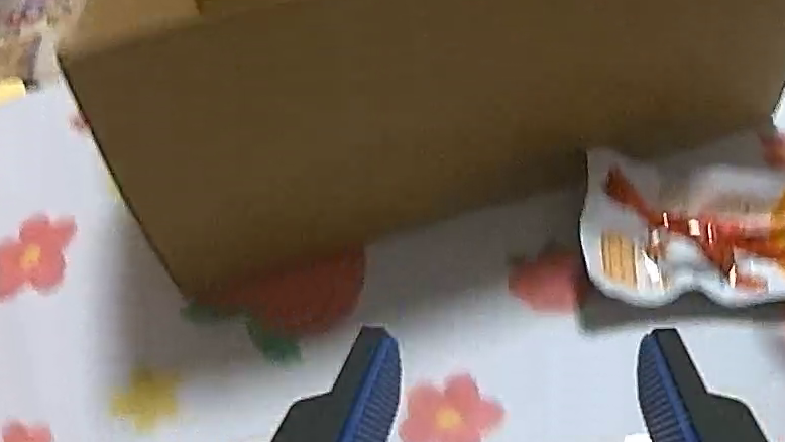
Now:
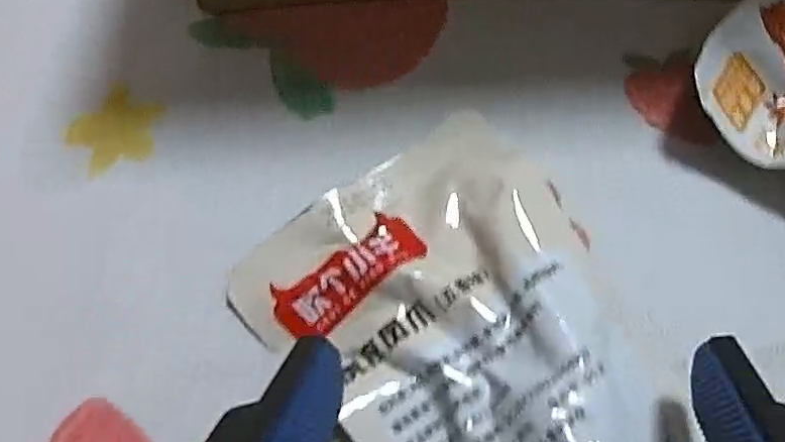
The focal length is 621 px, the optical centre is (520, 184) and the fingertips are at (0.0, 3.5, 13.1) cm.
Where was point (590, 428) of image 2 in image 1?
out of view
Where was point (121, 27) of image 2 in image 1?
[126, 317]
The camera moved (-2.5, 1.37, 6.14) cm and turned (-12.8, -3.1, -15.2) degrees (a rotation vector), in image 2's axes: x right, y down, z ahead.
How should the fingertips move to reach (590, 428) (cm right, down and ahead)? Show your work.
Match in image 1: out of view, so can't triangulate
Depth ~ 12.5 cm
Right of the camera ~ 1.5 cm
Down from the camera ~ 5.2 cm
From the fingertips = (right, down, depth) - fingertips = (1.5, 5.2, 12.5) - (0.0, 3.5, 13.1) = (1.5, 1.7, -0.6) cm
Between the fingers? maybe
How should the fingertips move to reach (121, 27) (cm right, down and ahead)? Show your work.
Match in image 1: (126, 317)
Lens distortion: too large to triangulate
Depth ~ 16.7 cm
Right of the camera ~ -13.0 cm
Down from the camera ~ -5.1 cm
From the fingertips = (right, down, depth) - fingertips = (-13.0, -5.1, 16.7) - (0.0, 3.5, 13.1) = (-13.0, -8.6, 3.6) cm
Between the fingers? no
